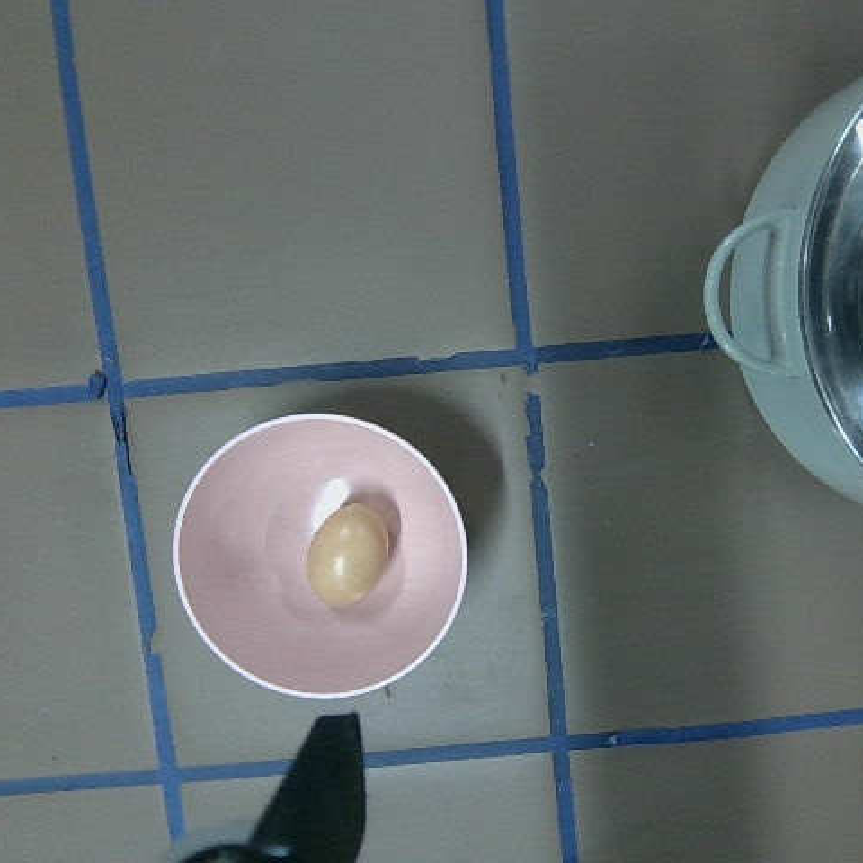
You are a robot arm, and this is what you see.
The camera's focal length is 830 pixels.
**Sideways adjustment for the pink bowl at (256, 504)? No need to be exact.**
179 millimetres to the left

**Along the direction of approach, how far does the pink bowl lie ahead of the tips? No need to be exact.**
312 millimetres

